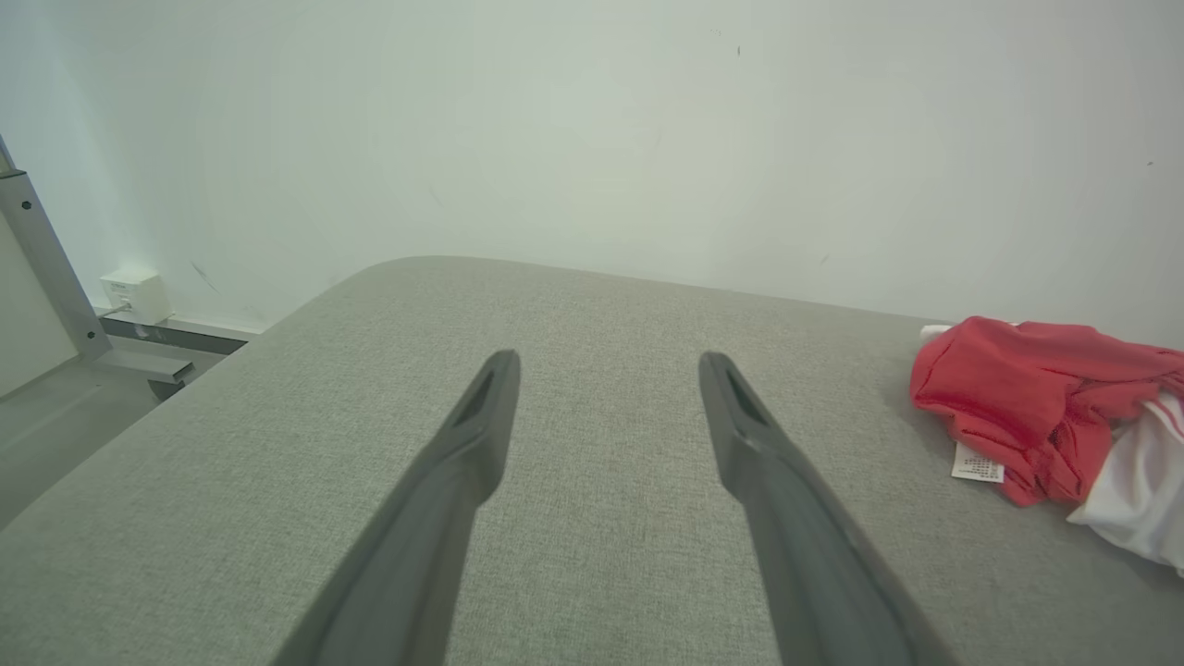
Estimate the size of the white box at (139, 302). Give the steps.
Real size: about 10.5 cm
Opposite edges: (127, 269), (147, 324)
Apparent size = sqrt((147 - 127)^2 + (324 - 269)^2) = 59 px
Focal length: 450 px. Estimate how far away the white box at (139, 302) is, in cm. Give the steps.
Distance = focal length * real size / apparent size = 450 * 10.5 / 59 = 80.1 cm
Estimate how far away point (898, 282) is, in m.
0.651
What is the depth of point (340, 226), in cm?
70.5
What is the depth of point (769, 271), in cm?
66.4
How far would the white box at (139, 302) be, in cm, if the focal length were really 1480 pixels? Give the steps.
Distance = focal length * real size / apparent size = 1480 * 10.5 / 59 = 263.4 cm
